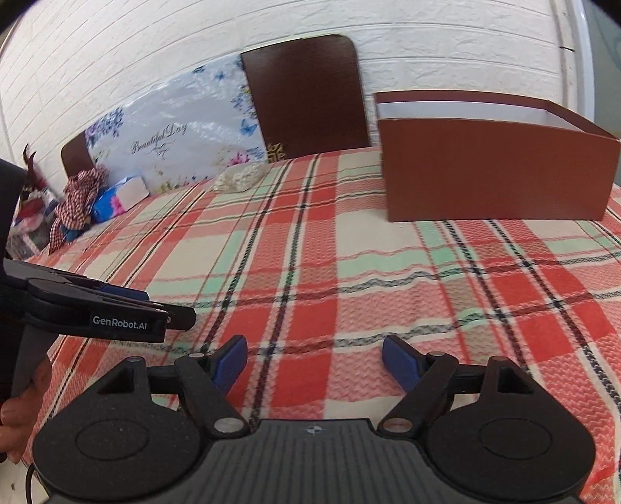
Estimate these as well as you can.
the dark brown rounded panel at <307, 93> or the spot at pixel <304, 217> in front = the spot at pixel <304, 217>
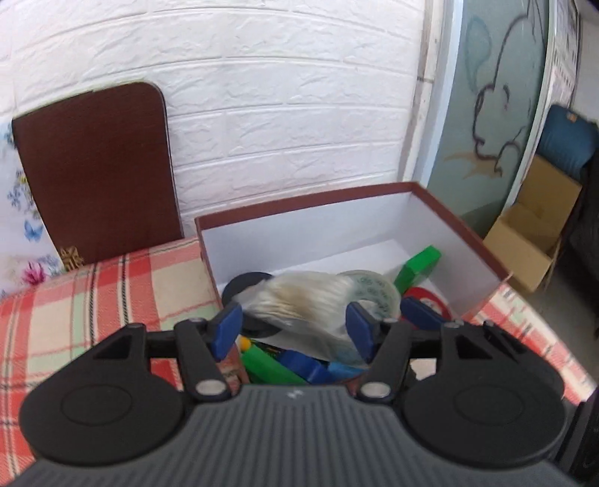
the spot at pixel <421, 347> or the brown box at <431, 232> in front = the spot at pixel <421, 347>
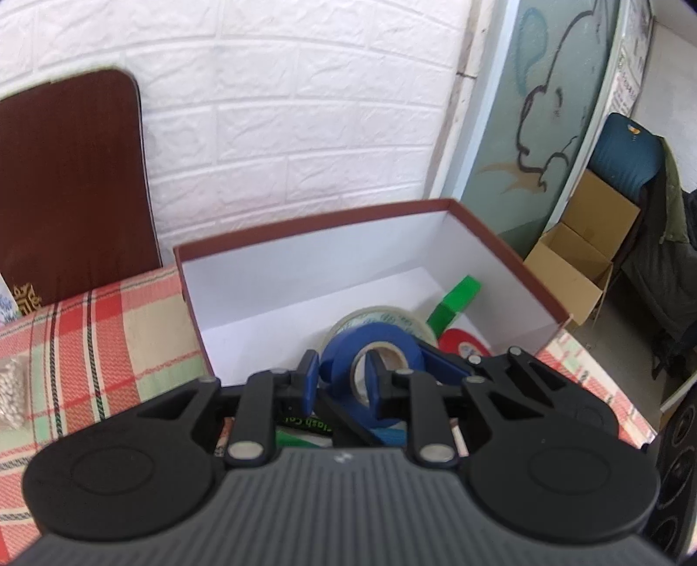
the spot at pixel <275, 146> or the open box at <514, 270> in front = the open box at <514, 270>
